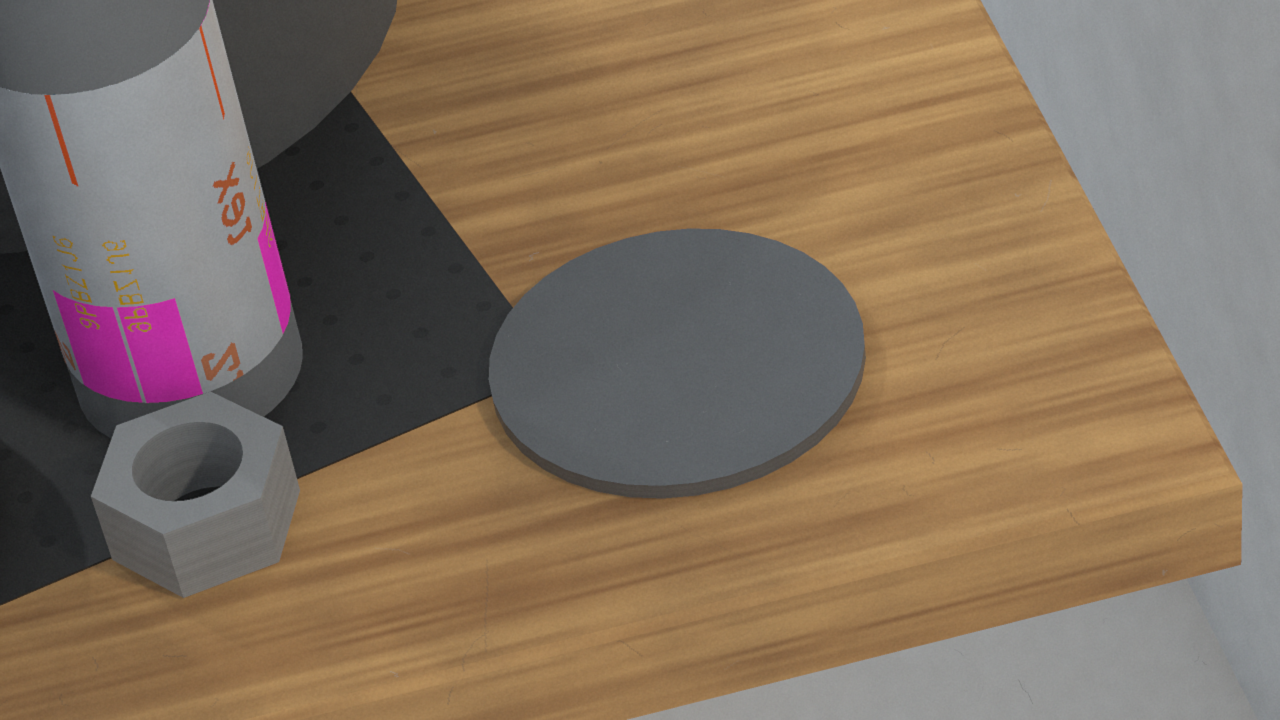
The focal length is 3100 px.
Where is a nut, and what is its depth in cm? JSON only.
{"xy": [211, 521], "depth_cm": 66.7}
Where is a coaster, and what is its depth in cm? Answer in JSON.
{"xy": [677, 363], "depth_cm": 70.8}
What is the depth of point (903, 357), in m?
0.71
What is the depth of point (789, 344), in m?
0.71
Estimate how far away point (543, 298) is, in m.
0.73
